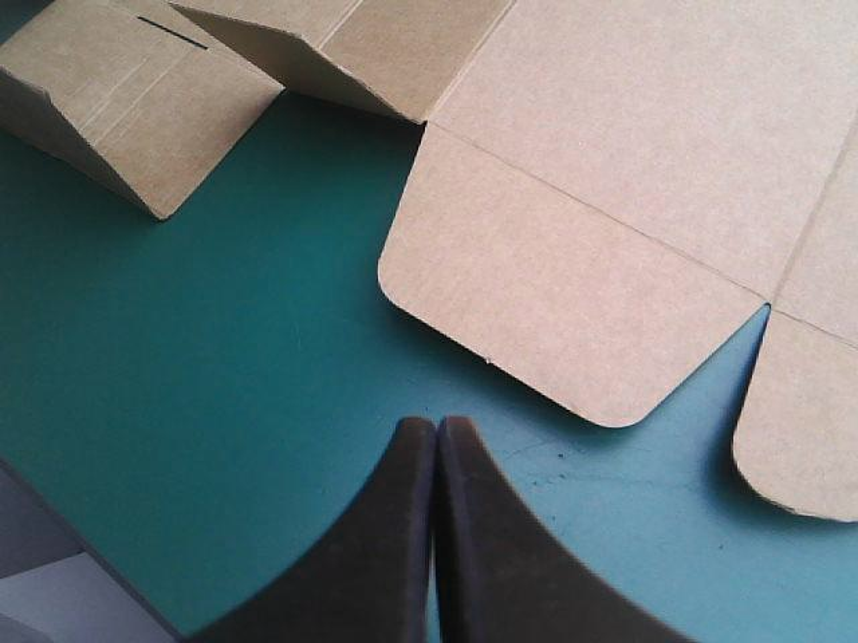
Query: Compute the lateral displacement of the brown cardboard box at pixel [117, 86] from the center of the fingertips. Reply in plain English.
Result: Centering the tool tip on the brown cardboard box at pixel [117, 86] calls for a sideways translation of 179 mm to the left.
Query: How far ahead of the fingertips, along the approach axis, is the brown cardboard box at pixel [117, 86]? Reply in plain English.
Result: Depth-wise, along the approach, the brown cardboard box at pixel [117, 86] lies in front of the fingers by 293 mm.
Query: In the gripper's frame of reference, is the brown cardboard box at pixel [117, 86] up or down from the jaws' axis, and how much? Reply in plain English.
Result: In the end effector's frame, the brown cardboard box at pixel [117, 86]'s up/down displacement from the approach line is 47 mm up.
